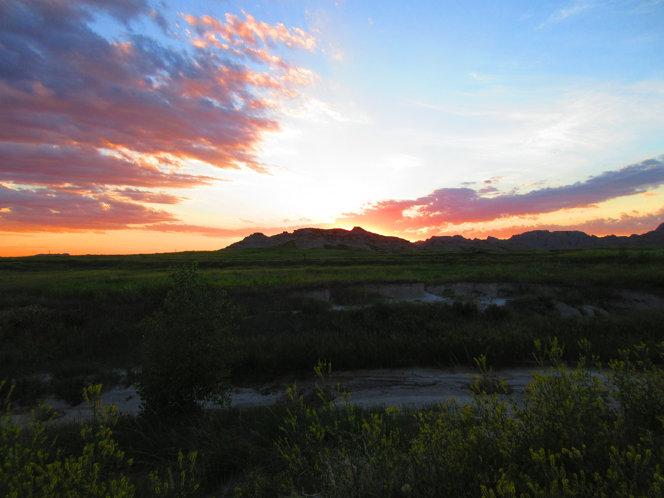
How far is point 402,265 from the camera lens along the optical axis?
37.2 metres

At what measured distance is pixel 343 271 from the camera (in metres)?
29.5

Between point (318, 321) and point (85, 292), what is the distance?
1370 cm

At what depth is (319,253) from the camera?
7200 centimetres

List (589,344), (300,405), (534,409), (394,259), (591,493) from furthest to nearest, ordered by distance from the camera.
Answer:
(394,259), (300,405), (589,344), (534,409), (591,493)

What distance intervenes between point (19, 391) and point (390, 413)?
10.8 metres

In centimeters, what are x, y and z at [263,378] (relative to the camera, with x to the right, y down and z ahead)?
(-197, 371, 860)

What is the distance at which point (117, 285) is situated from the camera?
63.5 feet

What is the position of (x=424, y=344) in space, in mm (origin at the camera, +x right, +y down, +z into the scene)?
(2987, 3071, 9664)

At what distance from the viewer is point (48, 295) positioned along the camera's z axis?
53.2ft

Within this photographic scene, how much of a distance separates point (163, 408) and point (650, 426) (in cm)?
764

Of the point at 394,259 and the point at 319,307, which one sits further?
the point at 394,259

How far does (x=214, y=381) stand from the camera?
20.1 ft

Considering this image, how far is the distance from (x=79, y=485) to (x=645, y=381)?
23.0 feet

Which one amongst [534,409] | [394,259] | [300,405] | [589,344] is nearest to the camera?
[534,409]

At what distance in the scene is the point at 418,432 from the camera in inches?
173

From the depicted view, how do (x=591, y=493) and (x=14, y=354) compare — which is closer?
(x=591, y=493)

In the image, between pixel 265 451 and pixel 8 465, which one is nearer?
pixel 8 465

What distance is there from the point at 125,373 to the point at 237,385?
3.99 metres

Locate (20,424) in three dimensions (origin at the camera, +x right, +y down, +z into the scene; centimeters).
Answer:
(-700, 395, 673)

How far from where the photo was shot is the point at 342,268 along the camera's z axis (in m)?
32.5

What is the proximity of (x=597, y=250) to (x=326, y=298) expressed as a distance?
5600cm

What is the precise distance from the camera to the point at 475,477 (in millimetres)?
2691
